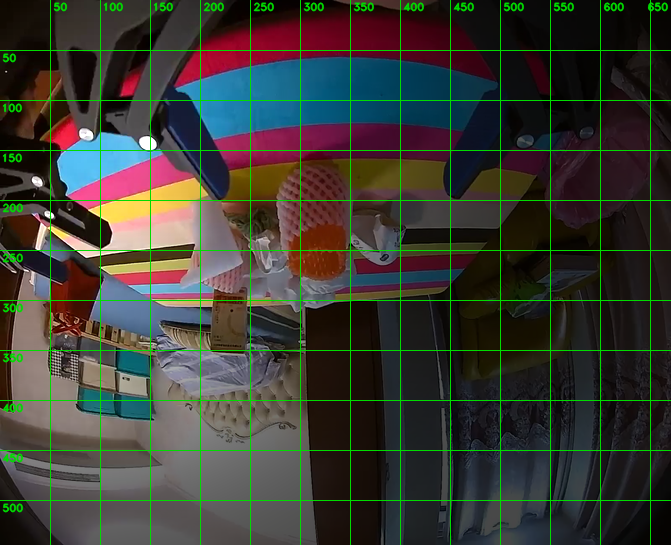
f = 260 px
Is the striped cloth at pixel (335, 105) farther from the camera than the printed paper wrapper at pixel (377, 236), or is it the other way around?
I'd go with the printed paper wrapper.
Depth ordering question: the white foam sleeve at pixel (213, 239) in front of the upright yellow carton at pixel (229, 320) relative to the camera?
yes
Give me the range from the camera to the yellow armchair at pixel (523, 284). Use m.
Around 0.992 metres.
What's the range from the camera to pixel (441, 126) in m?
That's 0.193 metres.
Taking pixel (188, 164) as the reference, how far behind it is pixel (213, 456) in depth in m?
1.926 metres.
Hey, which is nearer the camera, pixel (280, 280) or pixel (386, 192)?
Pixel (386, 192) is closer to the camera.
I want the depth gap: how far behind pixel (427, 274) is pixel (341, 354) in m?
Pixel (341, 354) sits 0.368 metres further back.
